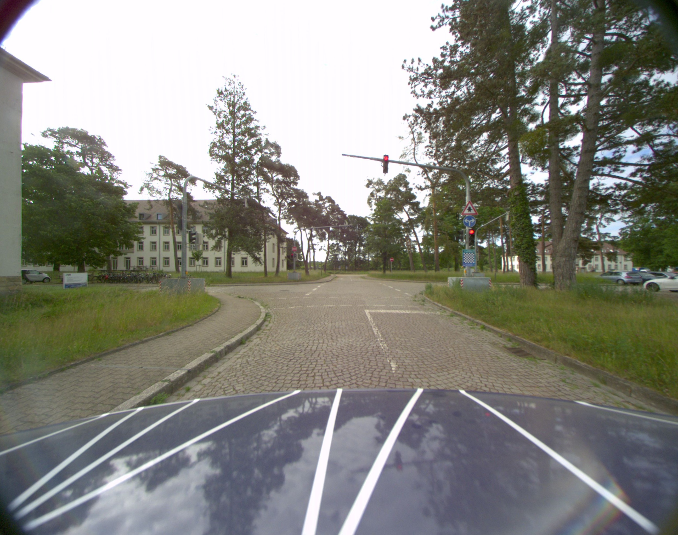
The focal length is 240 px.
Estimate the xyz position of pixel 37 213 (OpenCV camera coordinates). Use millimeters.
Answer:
(-25041, -4651, 19698)

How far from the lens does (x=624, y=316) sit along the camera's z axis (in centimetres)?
674

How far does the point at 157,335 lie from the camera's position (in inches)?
210

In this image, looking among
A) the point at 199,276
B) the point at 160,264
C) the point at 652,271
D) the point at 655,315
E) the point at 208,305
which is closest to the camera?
the point at 655,315

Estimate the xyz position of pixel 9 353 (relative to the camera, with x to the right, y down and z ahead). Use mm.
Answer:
(-4786, 1198, 3442)

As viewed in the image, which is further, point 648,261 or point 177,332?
point 648,261

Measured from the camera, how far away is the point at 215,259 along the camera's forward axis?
52900mm

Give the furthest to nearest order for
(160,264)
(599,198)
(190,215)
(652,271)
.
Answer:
1. (652,271)
2. (160,264)
3. (190,215)
4. (599,198)

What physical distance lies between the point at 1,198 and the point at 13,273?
3754mm

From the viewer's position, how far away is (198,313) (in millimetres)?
7721

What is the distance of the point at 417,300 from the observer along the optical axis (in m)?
12.9

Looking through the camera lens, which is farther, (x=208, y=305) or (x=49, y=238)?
(x=49, y=238)

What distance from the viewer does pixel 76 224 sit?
21.8 m

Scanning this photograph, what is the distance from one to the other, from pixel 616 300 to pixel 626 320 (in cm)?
249

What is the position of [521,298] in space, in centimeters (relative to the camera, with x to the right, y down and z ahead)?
(718, 114, 942)

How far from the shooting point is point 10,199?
12209mm

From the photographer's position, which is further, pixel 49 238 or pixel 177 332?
pixel 49 238

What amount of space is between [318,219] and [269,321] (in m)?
27.4

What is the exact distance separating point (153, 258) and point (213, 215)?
3785cm

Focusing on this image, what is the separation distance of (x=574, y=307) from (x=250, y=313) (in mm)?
11459

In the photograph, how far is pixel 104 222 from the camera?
904 inches

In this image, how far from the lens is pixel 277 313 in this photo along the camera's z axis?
9.69 m

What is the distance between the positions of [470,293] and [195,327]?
10297 millimetres
